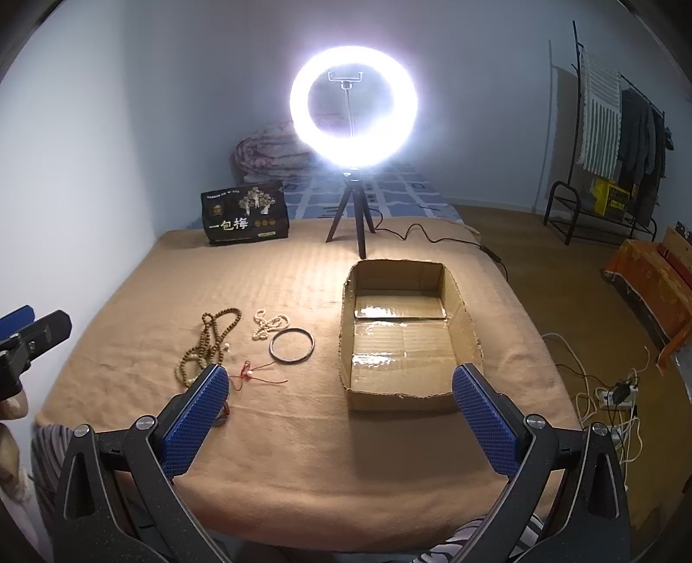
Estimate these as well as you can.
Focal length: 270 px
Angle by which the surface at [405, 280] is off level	81°
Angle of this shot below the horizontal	36°
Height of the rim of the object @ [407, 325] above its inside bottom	56 millimetres
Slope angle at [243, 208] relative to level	75°
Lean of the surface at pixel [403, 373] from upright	89°
